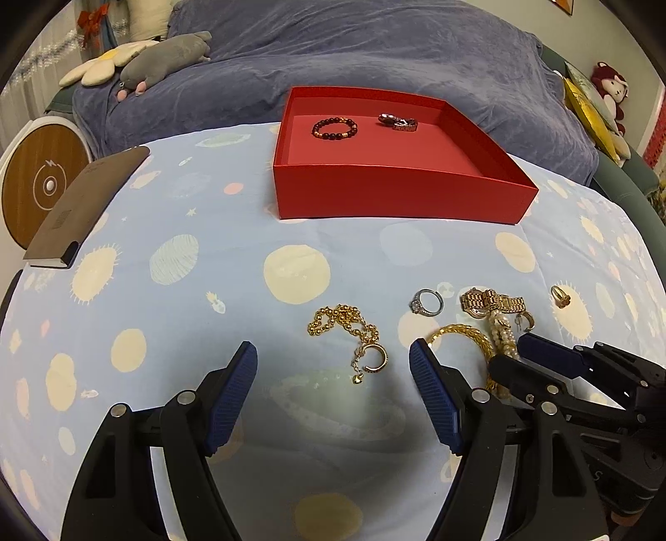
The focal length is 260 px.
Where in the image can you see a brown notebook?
(83,200)

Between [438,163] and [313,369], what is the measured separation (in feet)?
0.884

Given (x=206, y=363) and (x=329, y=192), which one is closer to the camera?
(x=206, y=363)

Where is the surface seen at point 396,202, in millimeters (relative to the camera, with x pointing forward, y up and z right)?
(194, 61, 49)

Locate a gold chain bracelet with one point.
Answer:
(348, 327)

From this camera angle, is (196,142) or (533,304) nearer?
(533,304)

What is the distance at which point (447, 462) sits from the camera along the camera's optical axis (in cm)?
10.8

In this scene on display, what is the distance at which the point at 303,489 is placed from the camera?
100mm

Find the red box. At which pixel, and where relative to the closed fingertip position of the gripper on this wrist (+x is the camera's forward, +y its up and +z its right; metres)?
(396,196), offset (0.057, 0.099, 0.048)

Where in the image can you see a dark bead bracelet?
[334,128]

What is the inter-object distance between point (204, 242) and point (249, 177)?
0.088 metres

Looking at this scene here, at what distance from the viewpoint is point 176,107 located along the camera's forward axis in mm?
566

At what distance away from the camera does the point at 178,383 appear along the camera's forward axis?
4.93 inches

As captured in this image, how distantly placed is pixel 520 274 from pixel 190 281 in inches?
10.54

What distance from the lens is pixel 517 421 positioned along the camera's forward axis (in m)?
0.060

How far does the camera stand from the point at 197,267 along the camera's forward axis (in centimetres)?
17.2

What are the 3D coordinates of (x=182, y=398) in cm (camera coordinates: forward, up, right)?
(7.0, -4.0, -5.2)

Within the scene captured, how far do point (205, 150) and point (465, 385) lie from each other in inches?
13.66

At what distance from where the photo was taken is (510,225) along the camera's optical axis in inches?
8.67

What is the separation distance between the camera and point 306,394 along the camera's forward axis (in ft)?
0.427

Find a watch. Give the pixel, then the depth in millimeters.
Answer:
[398,122], 309 millimeters

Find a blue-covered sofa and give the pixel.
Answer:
[375, 54]

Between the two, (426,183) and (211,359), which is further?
(426,183)
